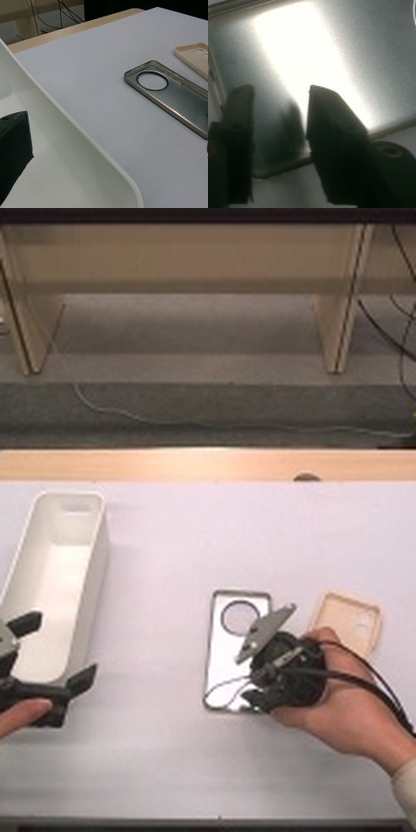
In camera coordinates, pixel (344, 15) has a depth of 13.6 centimeters.
The camera's distance to pixel (329, 165) comes out to 8.0 centimeters.
Looking through the camera, pixel (254, 0) is about 12.6 centimeters away.
In camera coordinates, pixel (336, 76) has a depth of 13.1 centimeters.
